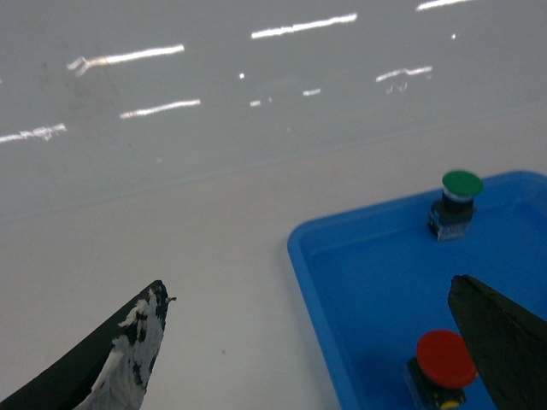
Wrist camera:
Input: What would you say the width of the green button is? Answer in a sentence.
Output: I'd say 38 mm.
